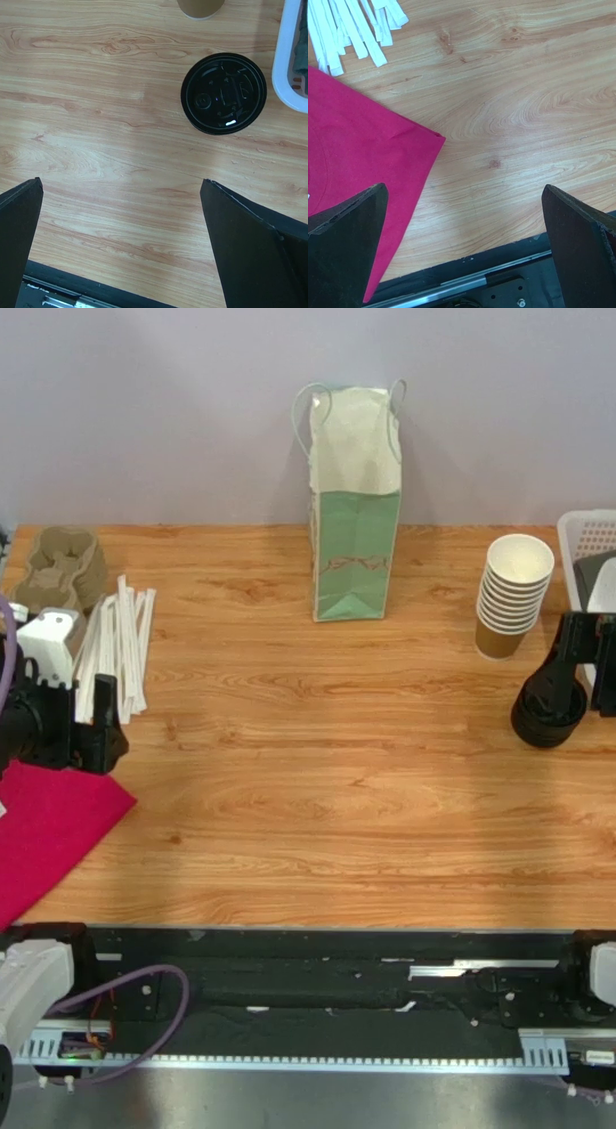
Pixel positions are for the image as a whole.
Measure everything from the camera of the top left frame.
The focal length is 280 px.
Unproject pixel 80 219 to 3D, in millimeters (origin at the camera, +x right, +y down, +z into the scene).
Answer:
(-117, 103, 427)

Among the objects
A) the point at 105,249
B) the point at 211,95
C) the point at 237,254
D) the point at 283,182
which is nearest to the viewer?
the point at 237,254

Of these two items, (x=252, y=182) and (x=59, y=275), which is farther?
(x=59, y=275)

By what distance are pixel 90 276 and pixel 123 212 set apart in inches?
4.64

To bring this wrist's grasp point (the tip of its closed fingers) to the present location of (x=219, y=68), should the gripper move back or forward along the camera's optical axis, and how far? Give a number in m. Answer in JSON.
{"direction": "forward", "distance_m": 0.172}

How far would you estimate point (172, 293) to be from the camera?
407 mm

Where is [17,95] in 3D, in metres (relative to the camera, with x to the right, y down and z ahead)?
(-0.232, -0.100, 0.443)

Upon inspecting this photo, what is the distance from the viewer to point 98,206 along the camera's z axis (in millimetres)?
423

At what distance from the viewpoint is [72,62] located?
0.43 meters

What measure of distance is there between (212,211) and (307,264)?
6.6 centimetres

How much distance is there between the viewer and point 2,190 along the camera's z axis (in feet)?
1.47

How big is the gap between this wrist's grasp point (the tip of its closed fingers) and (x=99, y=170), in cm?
28.3

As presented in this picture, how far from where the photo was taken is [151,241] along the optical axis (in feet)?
1.35

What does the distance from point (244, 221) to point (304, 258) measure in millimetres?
32

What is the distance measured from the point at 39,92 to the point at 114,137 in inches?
5.97

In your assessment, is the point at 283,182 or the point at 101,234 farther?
the point at 101,234

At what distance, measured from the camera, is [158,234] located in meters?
0.41

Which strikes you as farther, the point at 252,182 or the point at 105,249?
the point at 105,249

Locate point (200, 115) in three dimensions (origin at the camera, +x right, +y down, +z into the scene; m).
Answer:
(0.053, -0.045, 0.329)

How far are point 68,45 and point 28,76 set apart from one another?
0.283ft

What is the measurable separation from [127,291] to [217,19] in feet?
1.38

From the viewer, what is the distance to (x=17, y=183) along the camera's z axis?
443 mm

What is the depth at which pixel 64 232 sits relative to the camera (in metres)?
0.43

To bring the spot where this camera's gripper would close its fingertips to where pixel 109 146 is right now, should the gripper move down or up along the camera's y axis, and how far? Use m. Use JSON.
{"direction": "up", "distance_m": 0.027}

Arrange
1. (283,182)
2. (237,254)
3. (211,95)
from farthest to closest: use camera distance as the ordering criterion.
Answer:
(283,182) > (211,95) > (237,254)

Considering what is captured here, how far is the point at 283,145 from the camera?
38.7 cm

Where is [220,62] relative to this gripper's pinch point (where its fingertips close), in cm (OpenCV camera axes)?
(9.1, -11.9, 16.7)
